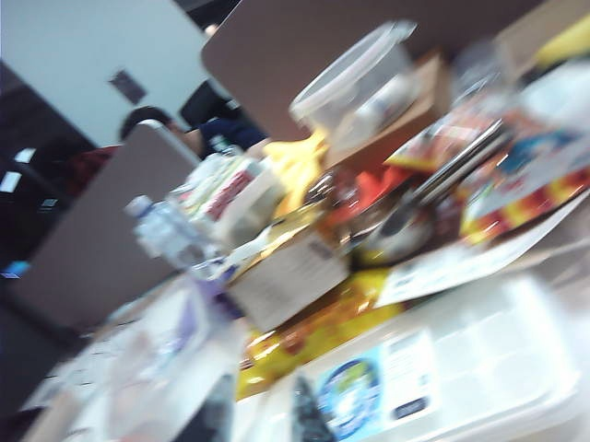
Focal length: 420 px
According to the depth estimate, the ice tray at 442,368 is 0.256 m from the camera.
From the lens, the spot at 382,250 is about 0.368 m away.
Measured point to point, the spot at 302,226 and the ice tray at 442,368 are 0.152 m apart.
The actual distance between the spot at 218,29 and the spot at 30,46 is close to 2.550 m.
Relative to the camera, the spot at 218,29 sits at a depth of 0.738 m.
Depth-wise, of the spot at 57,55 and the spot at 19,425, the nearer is the spot at 19,425.
